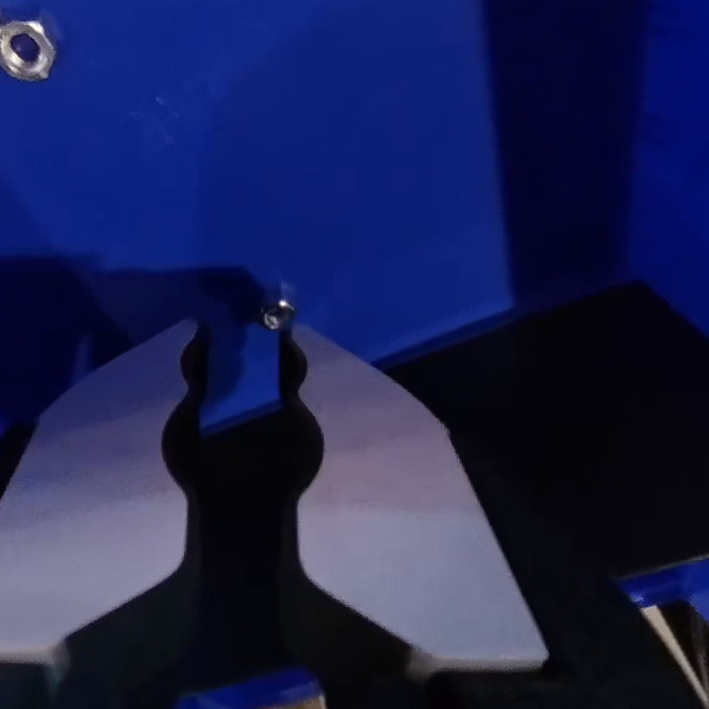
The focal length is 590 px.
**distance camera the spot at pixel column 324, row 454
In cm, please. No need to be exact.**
about 9cm

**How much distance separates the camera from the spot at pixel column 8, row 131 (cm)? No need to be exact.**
about 11cm

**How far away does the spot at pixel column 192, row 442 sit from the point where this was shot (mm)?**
about 102mm

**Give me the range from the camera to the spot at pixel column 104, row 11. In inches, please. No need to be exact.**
about 4in

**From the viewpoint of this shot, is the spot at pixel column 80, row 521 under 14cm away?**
yes

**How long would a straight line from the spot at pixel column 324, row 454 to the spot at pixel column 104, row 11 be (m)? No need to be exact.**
about 0.09m

